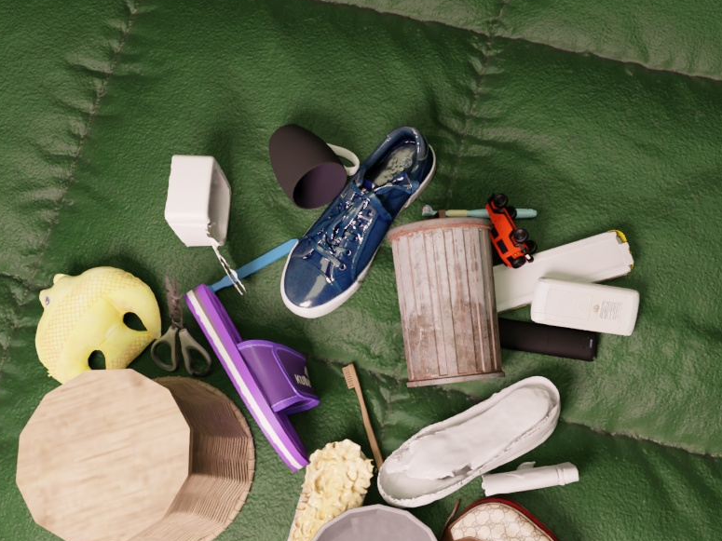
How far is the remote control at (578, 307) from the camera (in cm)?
109.7
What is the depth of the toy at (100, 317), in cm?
111.2
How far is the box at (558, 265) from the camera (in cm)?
112.4
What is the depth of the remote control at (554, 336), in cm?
110.8
